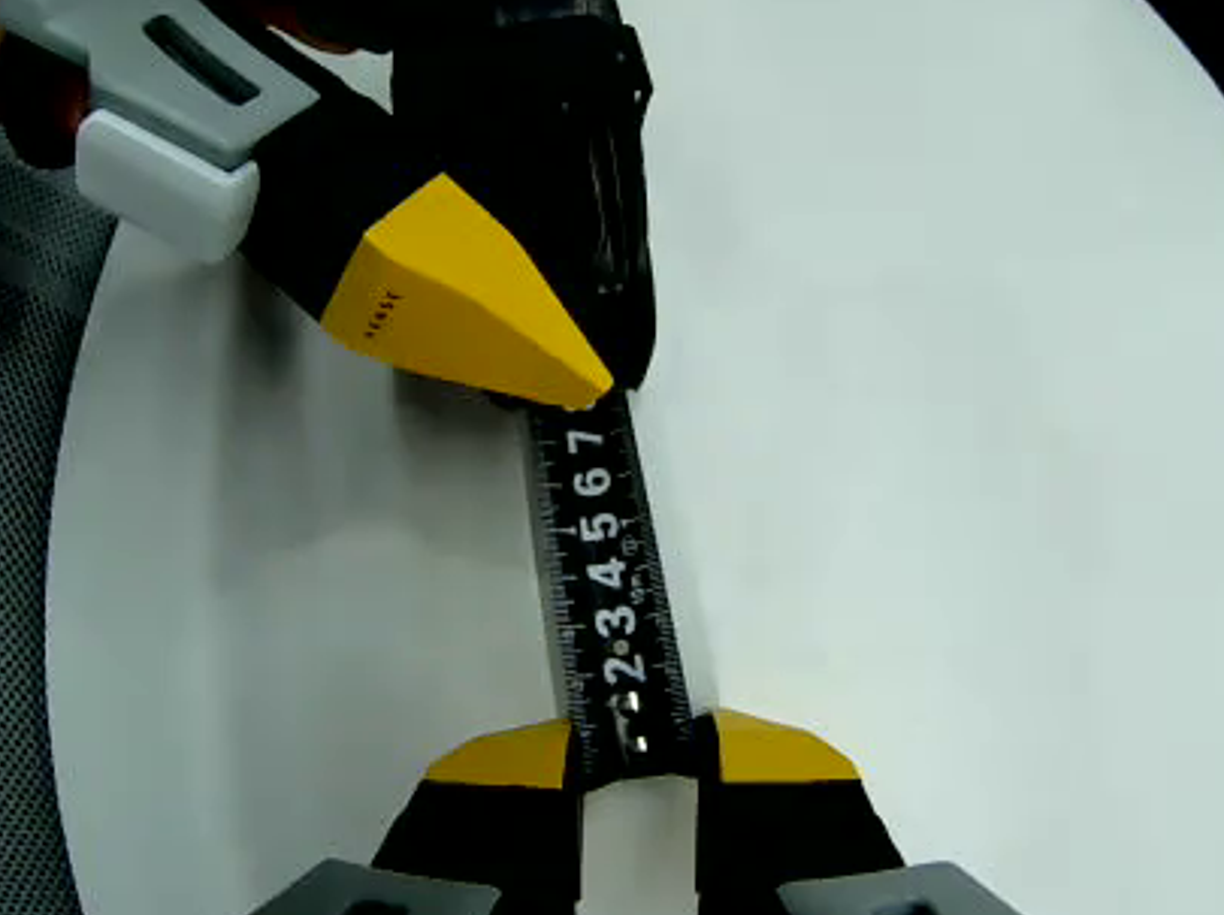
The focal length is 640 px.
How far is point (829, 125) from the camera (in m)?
0.19
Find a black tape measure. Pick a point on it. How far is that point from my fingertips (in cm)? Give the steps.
Where the fingertips would meet: pixel (664, 691), depth ≈ 12.5 cm
Black tape measure: pixel (605, 584), depth ≈ 11.8 cm
Ahead = object depth − fingertip depth = 11.8 − 12.5 = -0.7 cm
Right of the fingertips ≈ -1.1 cm
Down from the fingertips ≈ -2.7 cm
Straight-line distance = √(ahead² + right² + down²) = √((-0.7)² + (-1.1)² + (-2.7)²) = 3.0 cm
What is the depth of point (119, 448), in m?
0.15
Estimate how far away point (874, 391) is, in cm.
15.6
